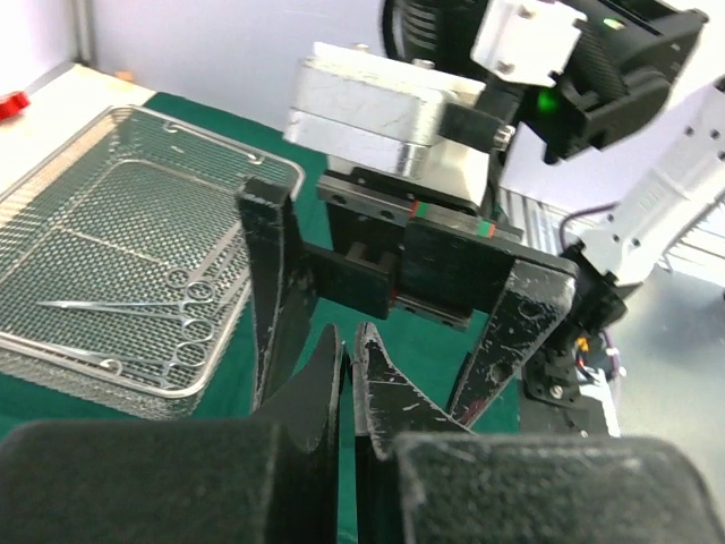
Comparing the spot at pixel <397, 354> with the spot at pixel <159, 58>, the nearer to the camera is the spot at pixel <397, 354>.
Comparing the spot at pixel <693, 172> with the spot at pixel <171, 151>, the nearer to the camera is the spot at pixel <693, 172>.
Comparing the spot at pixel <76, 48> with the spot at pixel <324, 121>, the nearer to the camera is the spot at pixel <324, 121>.
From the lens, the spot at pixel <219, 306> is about 509 millimeters away.
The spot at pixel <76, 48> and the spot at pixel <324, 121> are 841 millimeters apart.
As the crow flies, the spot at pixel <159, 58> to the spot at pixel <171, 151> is 266 millimeters.
